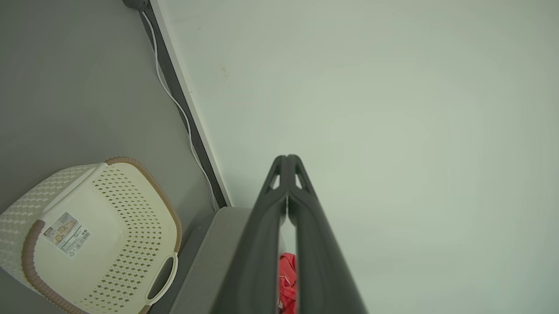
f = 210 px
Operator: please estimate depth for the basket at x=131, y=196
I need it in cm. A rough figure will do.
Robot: 44 centimetres
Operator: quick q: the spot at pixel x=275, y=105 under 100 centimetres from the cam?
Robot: Yes
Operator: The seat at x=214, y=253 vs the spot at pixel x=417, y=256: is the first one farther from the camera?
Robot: No
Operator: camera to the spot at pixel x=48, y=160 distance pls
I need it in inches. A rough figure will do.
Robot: 14 inches
